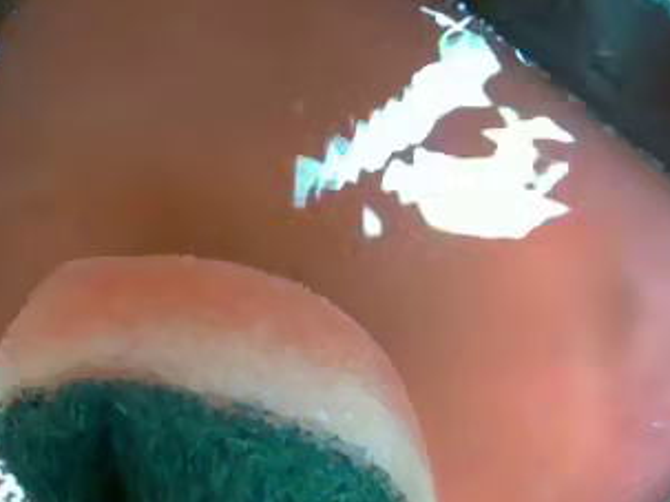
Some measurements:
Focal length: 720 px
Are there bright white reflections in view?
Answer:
Yes, there are bright white reflections on the shiny brownish-pink surface.
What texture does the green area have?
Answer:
The green area looks rough and fibrous.
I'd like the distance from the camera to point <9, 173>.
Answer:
125 mm.
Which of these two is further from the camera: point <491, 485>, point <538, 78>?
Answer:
Point <491, 485>.
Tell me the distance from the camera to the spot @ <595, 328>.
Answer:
153 mm.
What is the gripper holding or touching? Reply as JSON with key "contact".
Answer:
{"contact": "unclear"}
